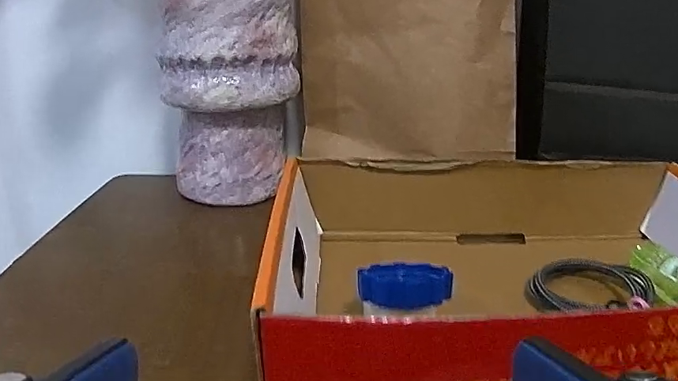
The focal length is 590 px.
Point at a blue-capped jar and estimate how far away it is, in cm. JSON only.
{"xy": [404, 290], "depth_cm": 31.5}
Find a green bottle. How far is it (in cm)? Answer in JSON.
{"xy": [673, 280], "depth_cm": 35.3}
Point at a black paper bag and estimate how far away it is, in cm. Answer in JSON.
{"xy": [654, 24], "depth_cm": 45.3}
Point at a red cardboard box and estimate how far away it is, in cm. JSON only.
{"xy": [396, 367], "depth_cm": 25.2}
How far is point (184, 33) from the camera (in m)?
0.49
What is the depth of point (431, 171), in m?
0.46
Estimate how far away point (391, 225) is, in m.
0.48
